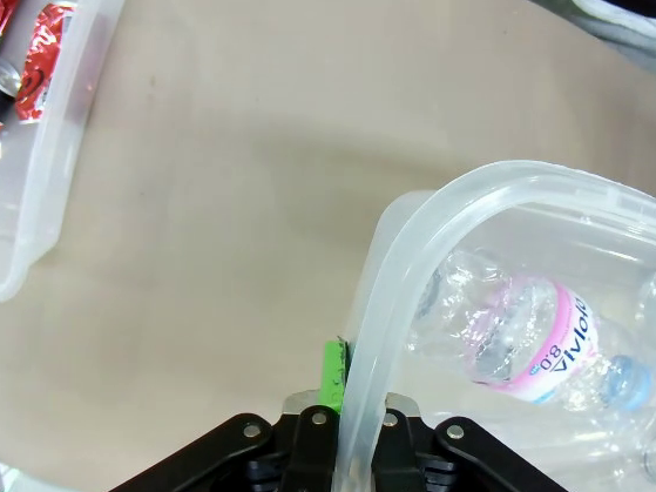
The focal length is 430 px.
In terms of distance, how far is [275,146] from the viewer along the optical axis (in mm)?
326

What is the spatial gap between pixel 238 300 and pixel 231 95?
16.5 cm

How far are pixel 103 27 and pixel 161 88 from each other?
0.268 ft

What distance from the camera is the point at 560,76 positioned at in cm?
34.0

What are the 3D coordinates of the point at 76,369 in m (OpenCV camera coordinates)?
(-0.236, 0.113, 0.339)

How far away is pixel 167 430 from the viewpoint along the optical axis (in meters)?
0.360

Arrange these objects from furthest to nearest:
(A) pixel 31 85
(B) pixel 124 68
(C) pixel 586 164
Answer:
1. (C) pixel 586 164
2. (B) pixel 124 68
3. (A) pixel 31 85

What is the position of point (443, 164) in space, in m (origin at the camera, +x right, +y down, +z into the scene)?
(0.096, -0.068, 0.344)

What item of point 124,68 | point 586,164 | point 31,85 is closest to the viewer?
point 31,85

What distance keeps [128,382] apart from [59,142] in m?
0.219

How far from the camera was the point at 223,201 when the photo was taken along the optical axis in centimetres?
32.9

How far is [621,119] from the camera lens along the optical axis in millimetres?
355

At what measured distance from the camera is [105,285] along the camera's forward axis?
0.330 m

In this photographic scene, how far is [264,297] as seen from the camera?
1.140ft

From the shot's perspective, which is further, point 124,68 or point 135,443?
point 135,443

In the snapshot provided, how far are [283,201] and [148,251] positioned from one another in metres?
0.119

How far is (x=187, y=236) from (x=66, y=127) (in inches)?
5.43

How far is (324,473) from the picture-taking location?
0.084 metres

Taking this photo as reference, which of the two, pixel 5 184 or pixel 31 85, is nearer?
pixel 31 85

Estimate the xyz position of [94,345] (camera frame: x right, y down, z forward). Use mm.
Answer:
(-211, 88, 337)

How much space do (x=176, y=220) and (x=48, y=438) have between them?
0.927ft

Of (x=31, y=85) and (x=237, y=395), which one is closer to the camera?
(x=31, y=85)

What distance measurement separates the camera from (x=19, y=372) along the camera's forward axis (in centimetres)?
33.3
